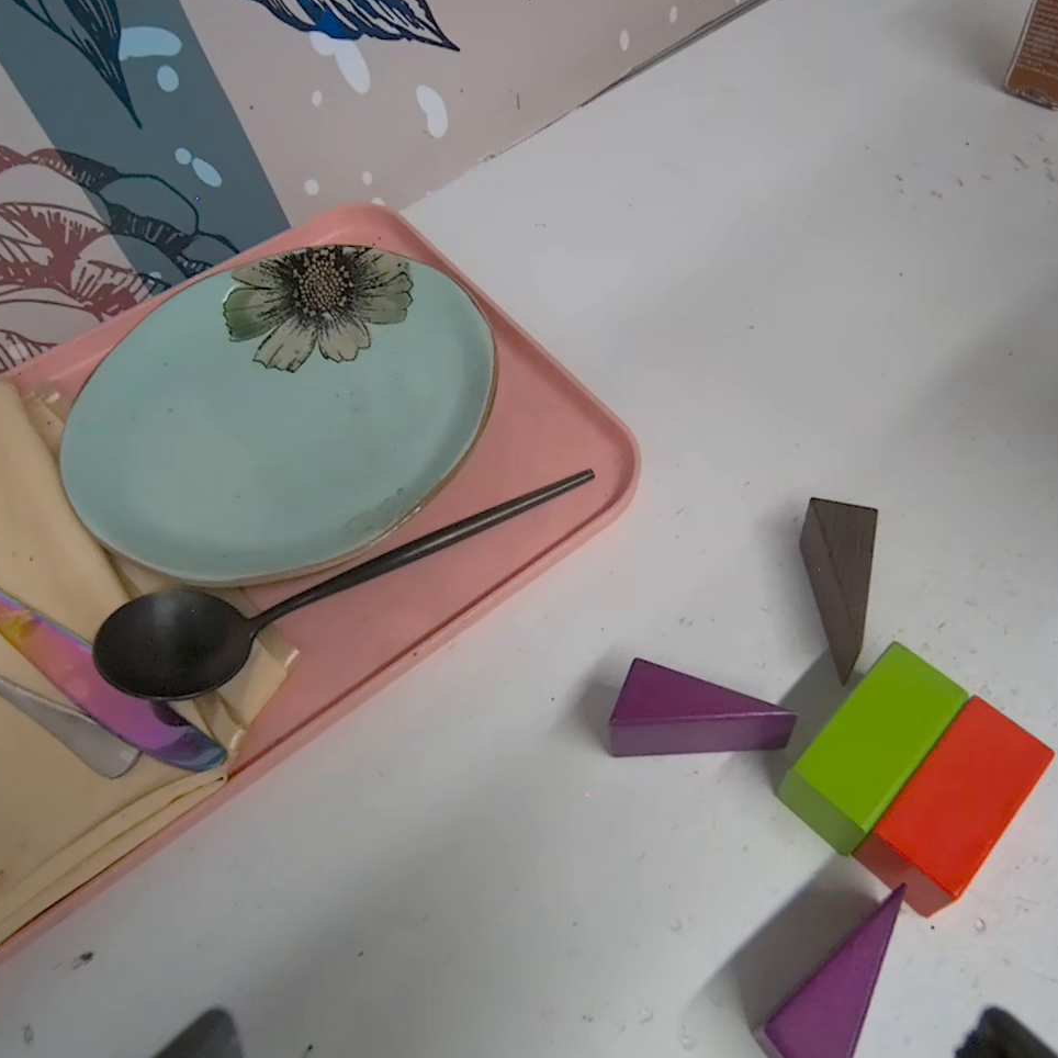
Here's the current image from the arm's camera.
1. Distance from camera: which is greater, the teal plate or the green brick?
the teal plate
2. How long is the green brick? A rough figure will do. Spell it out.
six centimetres
